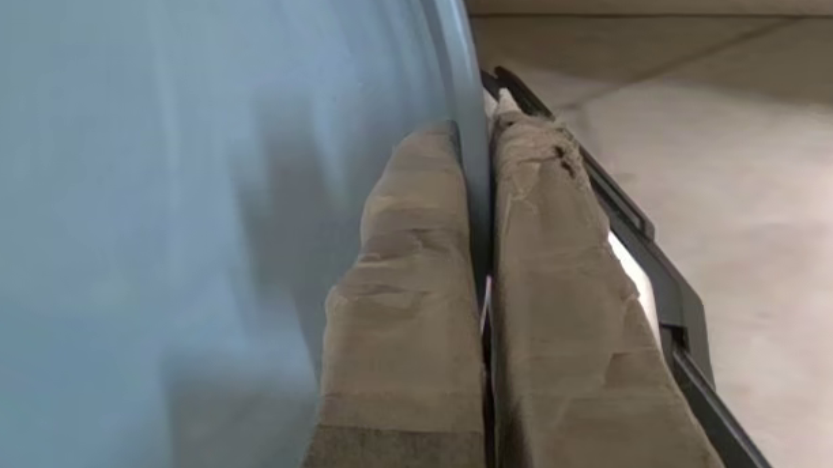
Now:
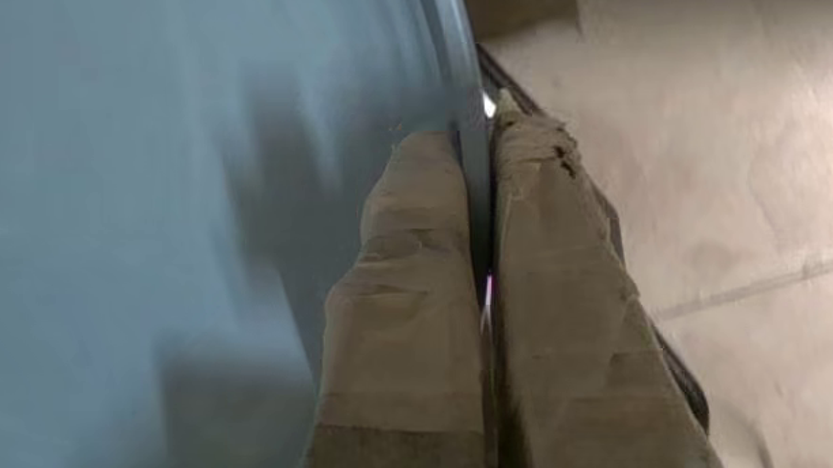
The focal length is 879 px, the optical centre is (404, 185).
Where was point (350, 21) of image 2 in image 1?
moved
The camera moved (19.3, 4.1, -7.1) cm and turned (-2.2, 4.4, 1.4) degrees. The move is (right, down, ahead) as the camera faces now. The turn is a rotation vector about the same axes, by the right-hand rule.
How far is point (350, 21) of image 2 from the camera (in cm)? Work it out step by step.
Same point in image 1: it moved, so can't triangulate
Depth ≈ 14.7 cm
